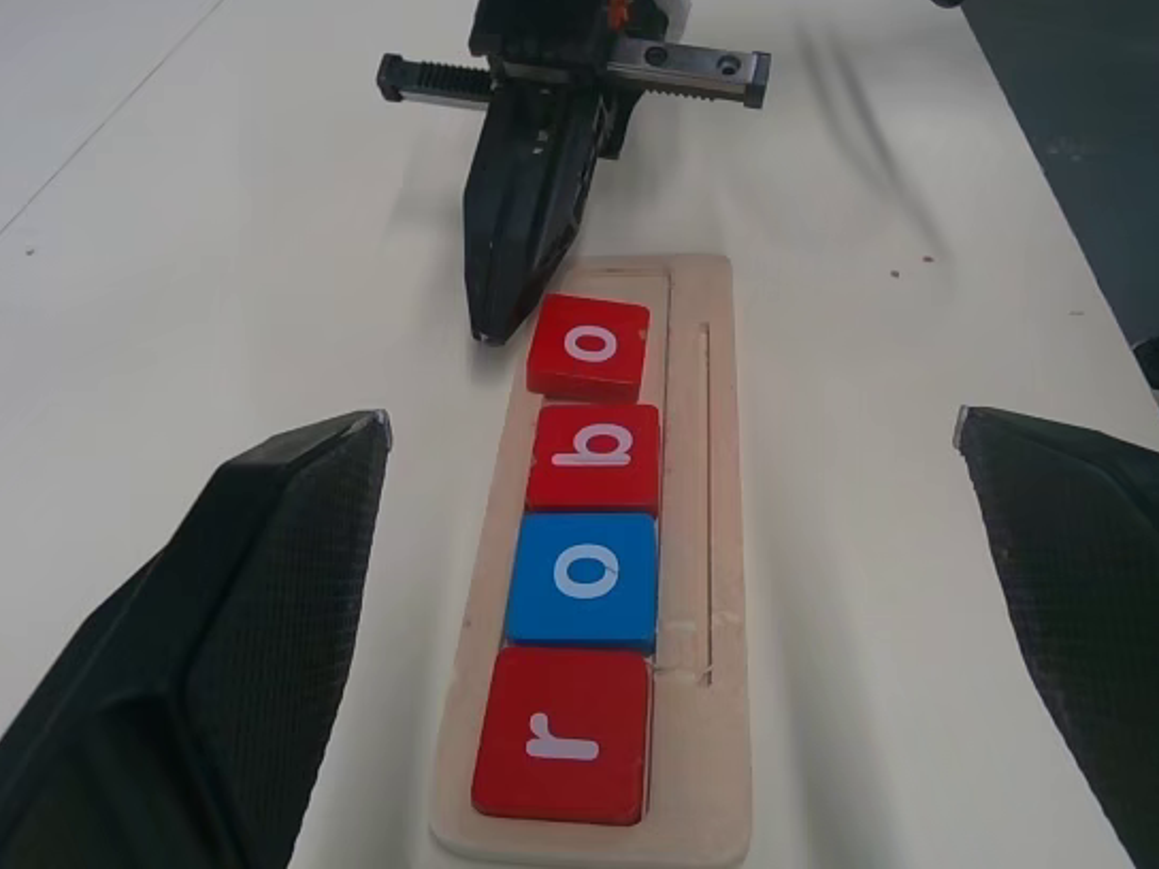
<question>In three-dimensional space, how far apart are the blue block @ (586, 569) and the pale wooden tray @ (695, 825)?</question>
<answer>around 54 millimeters</answer>
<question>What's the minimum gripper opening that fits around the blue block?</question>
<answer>around 31 millimeters</answer>
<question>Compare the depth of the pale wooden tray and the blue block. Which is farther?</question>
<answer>the blue block</answer>
